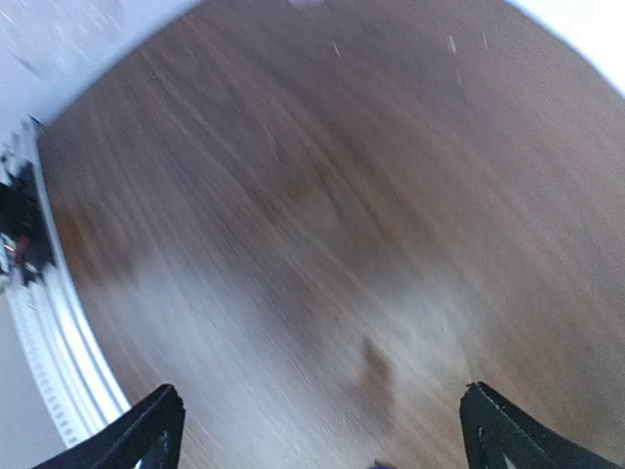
what is distance of the spot at pixel (81, 301) to the camera
Reply in plain English.
The camera sees the spot at pixel (81, 301) at a depth of 318 millimetres.
What's the depth to the spot at pixel (107, 234)? Reply in plain English.
The depth at the spot at pixel (107, 234) is 341 millimetres.
Estimate how far from the lens the spot at pixel (82, 358) is. Reply in plain English.
The spot at pixel (82, 358) has a depth from the camera of 293 millimetres.
